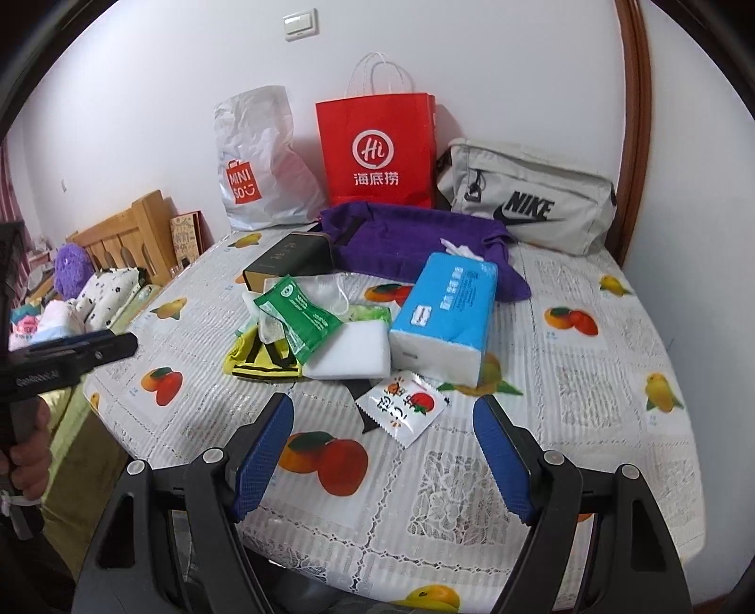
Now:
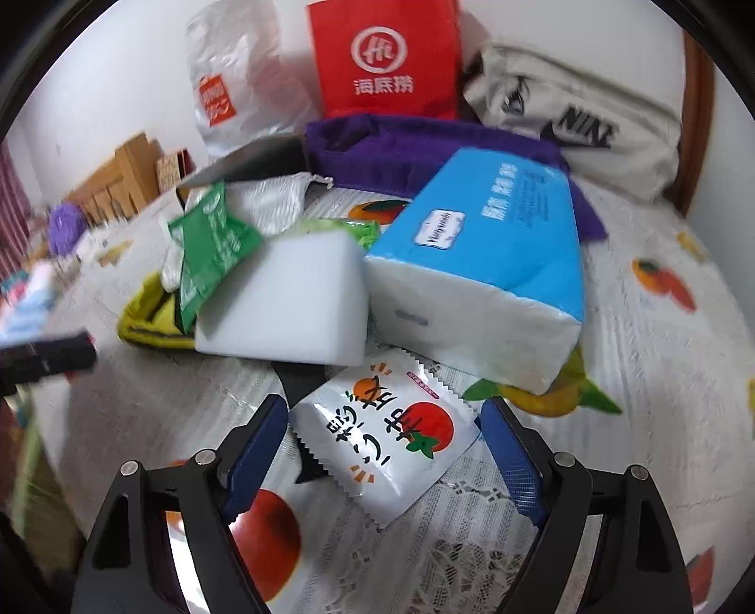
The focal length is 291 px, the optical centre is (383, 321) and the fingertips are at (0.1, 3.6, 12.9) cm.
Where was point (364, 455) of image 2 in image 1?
[395, 416]
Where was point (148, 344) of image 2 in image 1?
[251, 375]
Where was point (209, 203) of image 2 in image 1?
[284, 289]
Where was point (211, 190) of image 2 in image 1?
[281, 280]
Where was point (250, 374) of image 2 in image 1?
[329, 386]
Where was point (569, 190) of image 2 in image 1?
[496, 277]
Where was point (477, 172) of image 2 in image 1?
[440, 275]
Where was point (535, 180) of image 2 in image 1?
[472, 277]
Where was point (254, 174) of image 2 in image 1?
[303, 268]
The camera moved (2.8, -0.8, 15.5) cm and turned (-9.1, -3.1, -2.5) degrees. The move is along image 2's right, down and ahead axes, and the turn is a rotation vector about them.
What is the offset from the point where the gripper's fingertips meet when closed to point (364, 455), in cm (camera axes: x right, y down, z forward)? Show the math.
Match in image 1: (395, 416)
Lens distortion: small
Corrected for the turn = (395, 416) rotated by (9.1, 3.1, 2.5) degrees = (407, 368)
Shift in y = 368 - 455 = -87 px
Pixels from centre = 368 - 321 = 47 px
Depth = (focal length * move down - pixels from centre * move ahead) / shift = (291 * (-0.8) - 47 * 15.5) / (-87) = (-232.8 - 728.5) / (-87) = -961.3 / (-87) = 11.0 cm
Right of the camera: about -0.8 cm
Down from the camera: about 5.5 cm
Offset = (right, down, depth) - fingertips = (-0.8, 5.5, 11.0) - (0.1, 3.6, 12.9) = (-0.9, 1.9, -1.9) cm
Between the fingers? maybe
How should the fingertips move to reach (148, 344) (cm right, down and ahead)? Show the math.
Match in image 1: (251, 375)
Lens distortion: too large to triangulate
Depth: about 14.3 cm
Right of the camera: about -15.3 cm
Down from the camera: about 1.5 cm
Offset = (right, down, depth) - fingertips = (-15.3, 1.5, 14.3) - (0.1, 3.6, 12.9) = (-15.4, -2.1, 1.4) cm
Between the fingers? no
